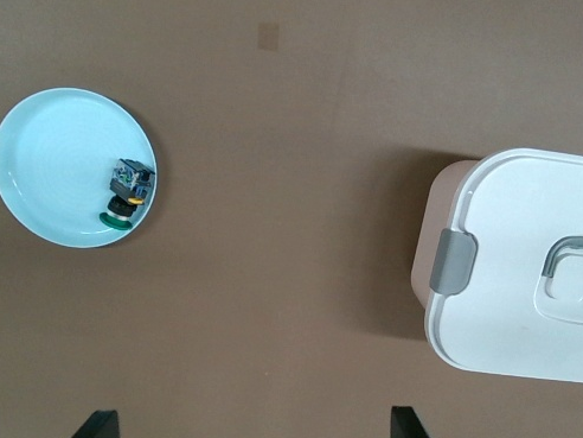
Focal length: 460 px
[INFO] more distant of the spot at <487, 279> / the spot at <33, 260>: spot at <33, 260>
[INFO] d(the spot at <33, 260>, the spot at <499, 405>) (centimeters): 68.6
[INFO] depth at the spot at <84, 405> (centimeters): 62.0
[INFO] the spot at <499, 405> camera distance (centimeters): 67.6
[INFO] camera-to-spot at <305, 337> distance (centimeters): 62.5
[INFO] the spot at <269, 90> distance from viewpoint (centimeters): 55.2
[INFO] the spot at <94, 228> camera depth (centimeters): 56.4
